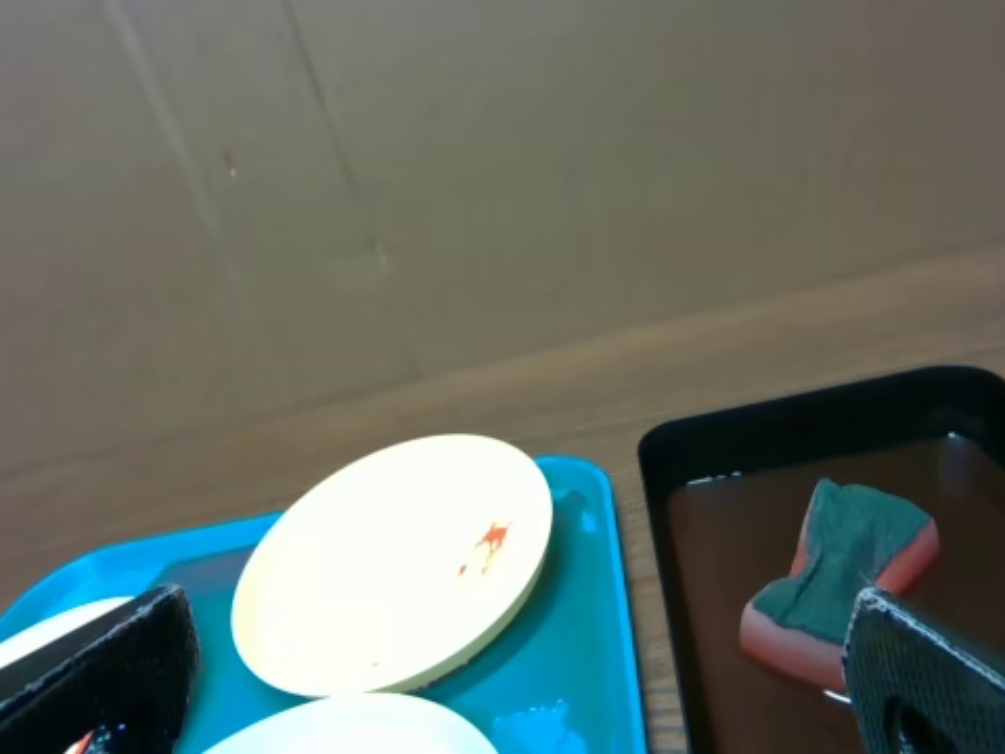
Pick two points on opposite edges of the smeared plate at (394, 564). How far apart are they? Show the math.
Actual size: about 18.0 cm
Edge pixels: (241, 658), (545, 484)
Size in the image = sqrt((545 - 241)^2 + (658 - 484)^2) = 350 px
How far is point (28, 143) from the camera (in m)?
0.59
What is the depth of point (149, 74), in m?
0.56
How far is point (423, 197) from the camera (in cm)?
59.0
